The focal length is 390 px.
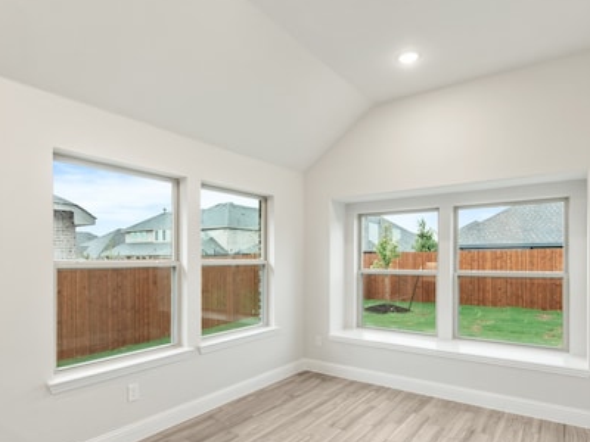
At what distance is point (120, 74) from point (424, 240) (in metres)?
3.27

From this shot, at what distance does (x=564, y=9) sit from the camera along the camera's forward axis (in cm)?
273

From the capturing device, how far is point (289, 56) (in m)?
3.25

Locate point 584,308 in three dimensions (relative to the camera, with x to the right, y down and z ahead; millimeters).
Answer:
(2574, 789, 3428)

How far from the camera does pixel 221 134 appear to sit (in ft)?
11.7

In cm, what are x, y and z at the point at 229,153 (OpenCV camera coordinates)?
(-62, -62, 381)

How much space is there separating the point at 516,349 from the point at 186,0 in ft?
12.9

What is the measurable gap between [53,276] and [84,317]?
41 cm

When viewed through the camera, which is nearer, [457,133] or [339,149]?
[457,133]

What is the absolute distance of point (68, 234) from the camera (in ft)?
8.88

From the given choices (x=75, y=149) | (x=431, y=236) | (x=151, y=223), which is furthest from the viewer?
(x=431, y=236)

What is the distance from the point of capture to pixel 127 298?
3.01m

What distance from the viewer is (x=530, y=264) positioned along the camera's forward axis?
12.3 feet

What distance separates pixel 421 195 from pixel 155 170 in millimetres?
2661

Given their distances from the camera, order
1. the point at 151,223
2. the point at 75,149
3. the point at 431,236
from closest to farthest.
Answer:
the point at 75,149 → the point at 151,223 → the point at 431,236

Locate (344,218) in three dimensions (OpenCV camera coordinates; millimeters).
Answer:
(599, -8, 4811)

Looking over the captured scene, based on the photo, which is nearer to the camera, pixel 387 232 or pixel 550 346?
pixel 550 346

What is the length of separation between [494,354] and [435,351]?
513 mm

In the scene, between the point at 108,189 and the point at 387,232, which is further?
the point at 387,232

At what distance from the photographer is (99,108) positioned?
278cm

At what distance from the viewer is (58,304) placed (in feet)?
8.49

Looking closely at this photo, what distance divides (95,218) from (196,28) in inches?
58.0

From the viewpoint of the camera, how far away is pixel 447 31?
2.98 meters
